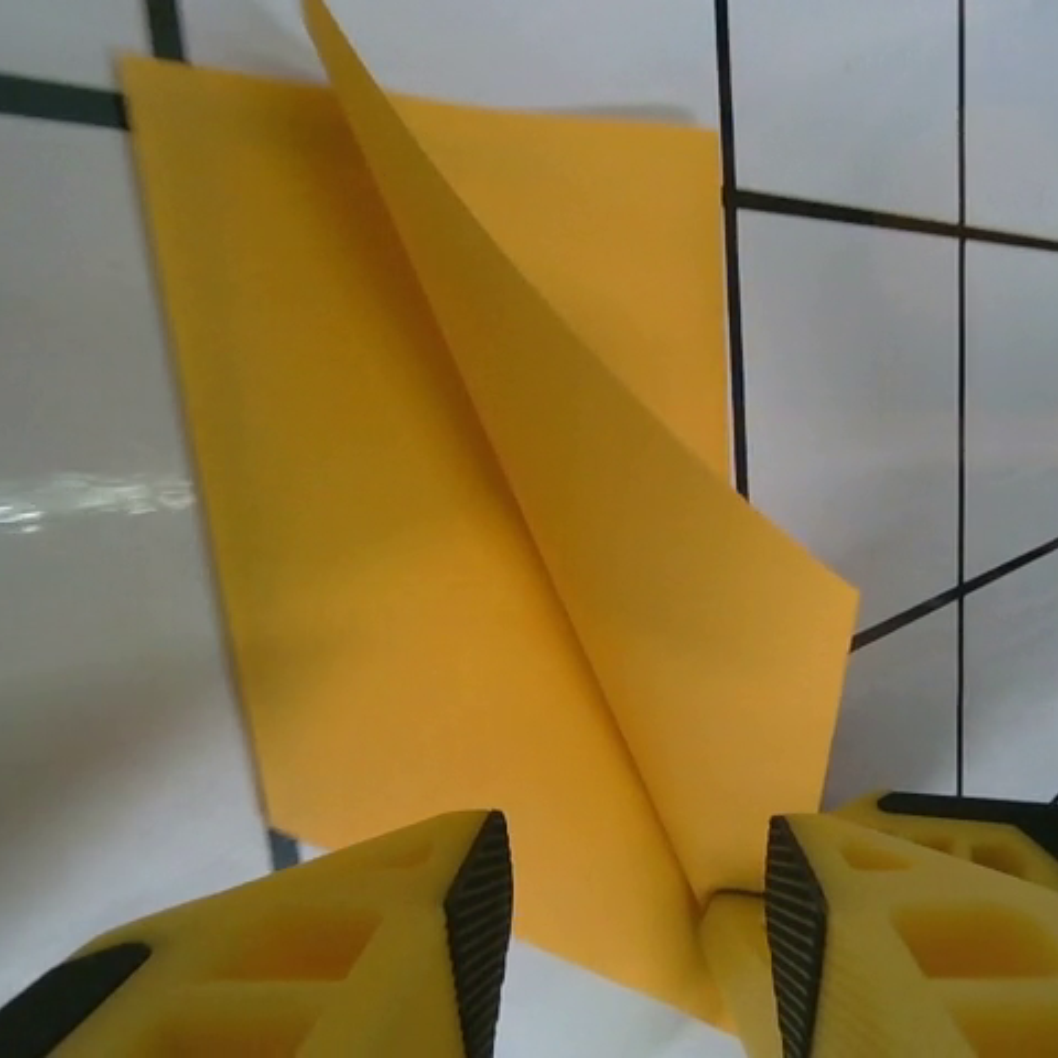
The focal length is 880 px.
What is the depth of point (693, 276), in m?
0.159
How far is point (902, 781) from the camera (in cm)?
23.7
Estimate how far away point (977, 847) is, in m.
0.162
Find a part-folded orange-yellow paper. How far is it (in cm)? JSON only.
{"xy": [505, 589], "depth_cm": 13.6}
